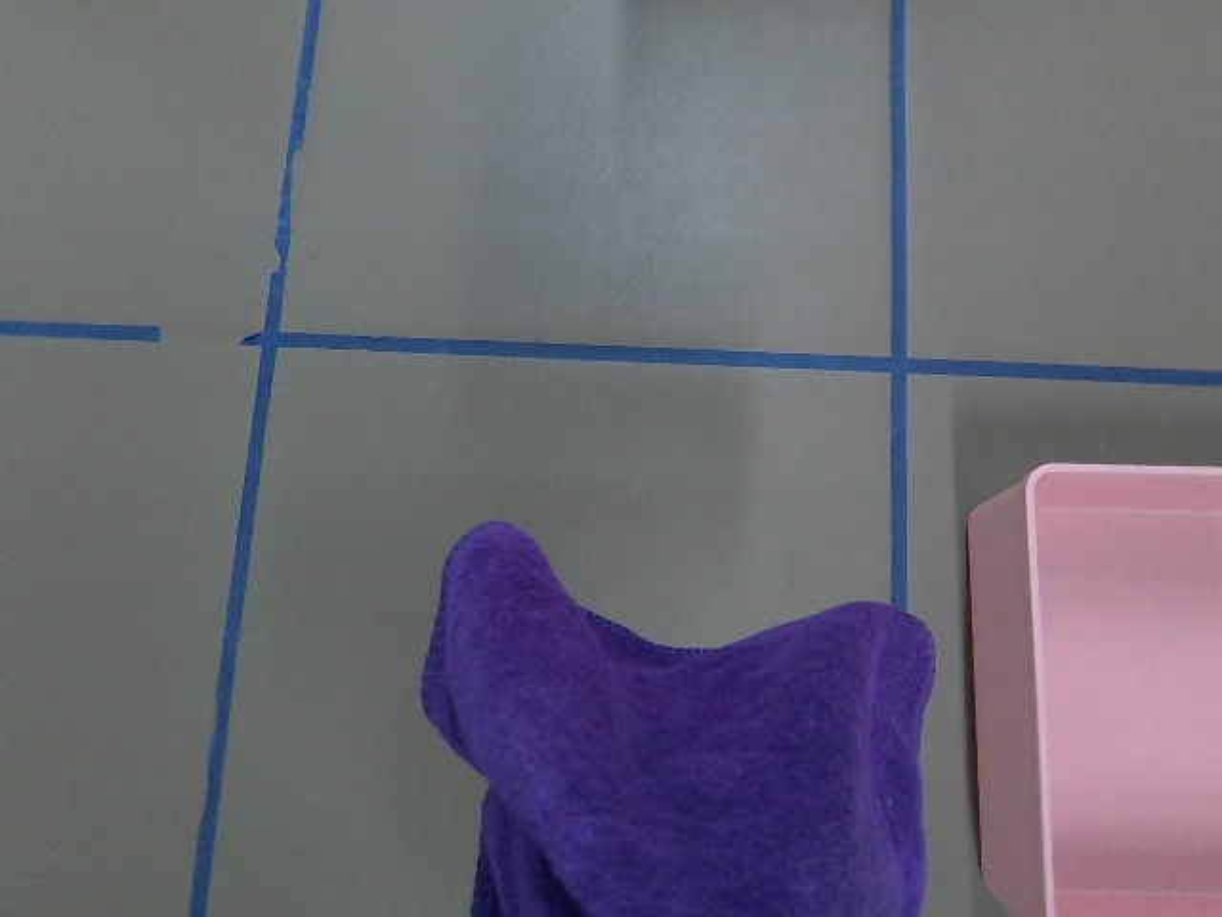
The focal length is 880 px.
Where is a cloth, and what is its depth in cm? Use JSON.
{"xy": [562, 715], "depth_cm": 16.4}
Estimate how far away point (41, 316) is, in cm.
56.8
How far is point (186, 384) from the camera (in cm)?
55.9
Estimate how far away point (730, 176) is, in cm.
57.9
